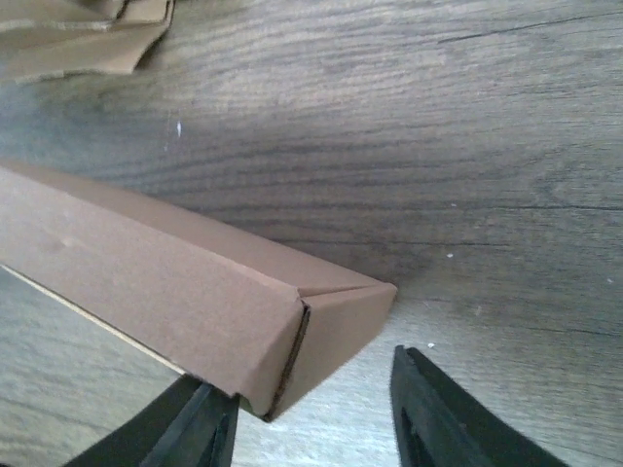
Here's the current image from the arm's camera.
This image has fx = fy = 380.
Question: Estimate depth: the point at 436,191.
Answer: It's 8.4 inches away.

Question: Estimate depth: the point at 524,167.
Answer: It's 7.9 inches away.

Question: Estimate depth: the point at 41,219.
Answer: It's 4.7 inches away.

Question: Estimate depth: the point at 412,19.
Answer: It's 9.3 inches away.

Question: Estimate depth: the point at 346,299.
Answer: It's 4.4 inches away.

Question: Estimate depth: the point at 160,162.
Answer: It's 11.2 inches away.

